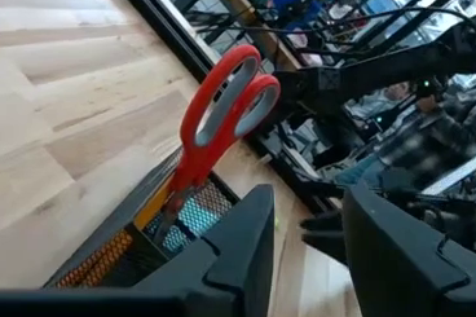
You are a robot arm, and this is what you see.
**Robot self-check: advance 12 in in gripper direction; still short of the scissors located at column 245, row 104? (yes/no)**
No

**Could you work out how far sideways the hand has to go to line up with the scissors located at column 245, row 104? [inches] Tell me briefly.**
Should be 1.2 in left.

